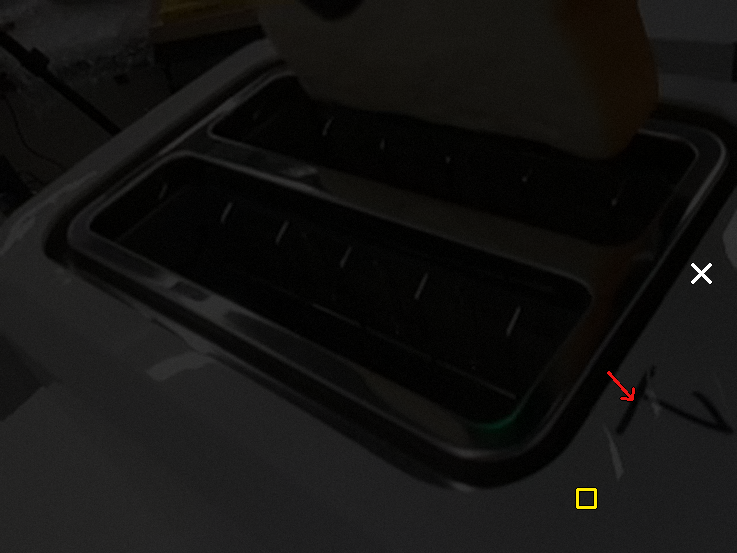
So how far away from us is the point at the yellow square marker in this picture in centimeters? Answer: around 10.7 cm
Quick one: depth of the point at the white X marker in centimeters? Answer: around 13.2 cm
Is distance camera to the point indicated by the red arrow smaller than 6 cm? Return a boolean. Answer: false
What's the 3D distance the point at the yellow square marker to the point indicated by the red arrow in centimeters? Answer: around 2.0 cm
